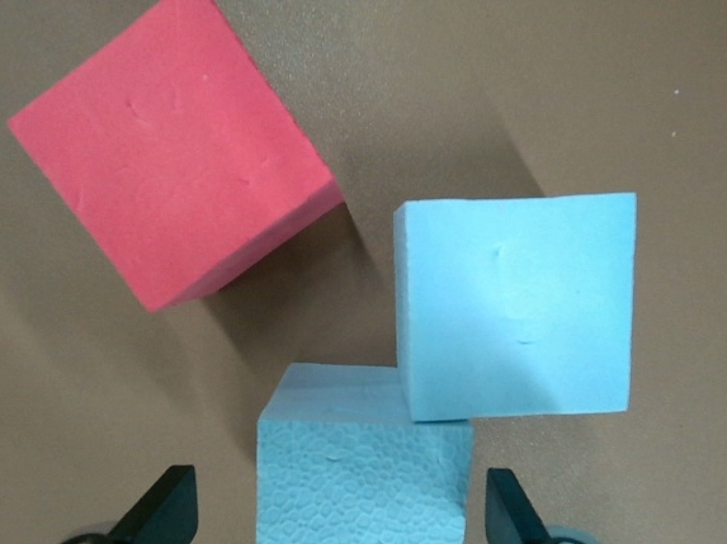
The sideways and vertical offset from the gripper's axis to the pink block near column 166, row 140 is 4.2 cm to the left and 10.9 cm up.
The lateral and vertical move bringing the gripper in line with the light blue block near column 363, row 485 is 0.8 cm to the right and 1.6 cm up.
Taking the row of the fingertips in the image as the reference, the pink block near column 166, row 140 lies above it.
